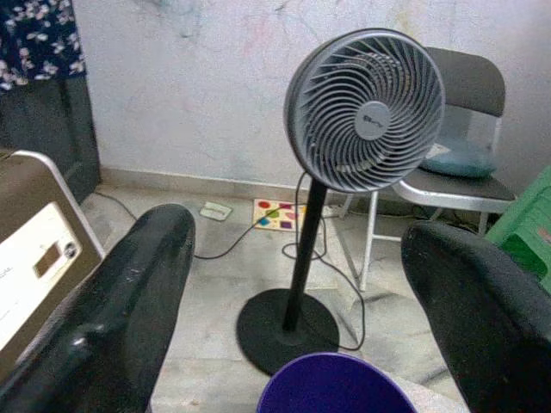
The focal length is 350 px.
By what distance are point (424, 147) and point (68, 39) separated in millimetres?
929

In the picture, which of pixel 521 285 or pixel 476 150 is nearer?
pixel 521 285

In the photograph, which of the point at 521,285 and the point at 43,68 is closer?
the point at 521,285

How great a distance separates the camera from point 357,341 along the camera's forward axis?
3.187ft

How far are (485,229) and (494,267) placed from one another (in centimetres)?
126.4

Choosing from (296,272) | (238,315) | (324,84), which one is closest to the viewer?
(324,84)

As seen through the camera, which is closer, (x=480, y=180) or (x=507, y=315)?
(x=507, y=315)

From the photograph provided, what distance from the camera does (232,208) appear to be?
138.5cm

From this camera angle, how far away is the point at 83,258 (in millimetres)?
301

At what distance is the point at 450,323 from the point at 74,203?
1.014ft

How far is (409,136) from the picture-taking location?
57.5 cm

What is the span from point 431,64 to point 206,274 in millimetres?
848

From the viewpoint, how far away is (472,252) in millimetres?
75

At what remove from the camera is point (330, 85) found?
51.3 centimetres

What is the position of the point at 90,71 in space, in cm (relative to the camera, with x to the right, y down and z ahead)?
(-64.5, -48.0, 120.3)

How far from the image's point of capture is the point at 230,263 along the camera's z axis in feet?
3.77

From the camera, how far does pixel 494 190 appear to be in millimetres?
1034

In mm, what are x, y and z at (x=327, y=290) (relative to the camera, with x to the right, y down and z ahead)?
(163, 259, 1108)

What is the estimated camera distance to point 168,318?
8.2 centimetres

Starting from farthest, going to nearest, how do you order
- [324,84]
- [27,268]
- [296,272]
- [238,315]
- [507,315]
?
[238,315], [296,272], [324,84], [27,268], [507,315]

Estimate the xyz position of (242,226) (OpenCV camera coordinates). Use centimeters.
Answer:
(-12.7, 6.6, 130.7)

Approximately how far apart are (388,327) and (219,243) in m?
0.61

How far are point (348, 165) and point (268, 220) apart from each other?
2.622ft
